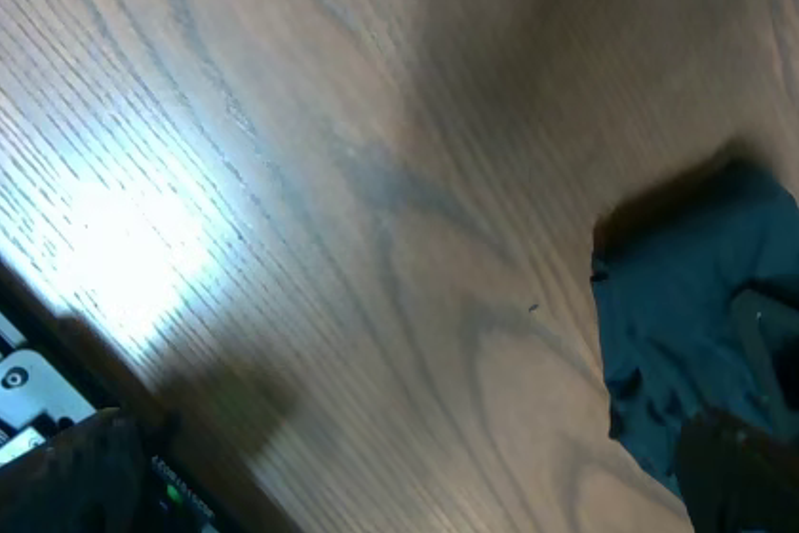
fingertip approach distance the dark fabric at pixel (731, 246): 0.214 m
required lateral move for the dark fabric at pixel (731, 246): Right
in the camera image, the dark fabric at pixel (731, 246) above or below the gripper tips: Above
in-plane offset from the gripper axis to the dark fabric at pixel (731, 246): Right 0.168 m; down 0.082 m
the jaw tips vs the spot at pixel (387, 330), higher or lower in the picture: Lower
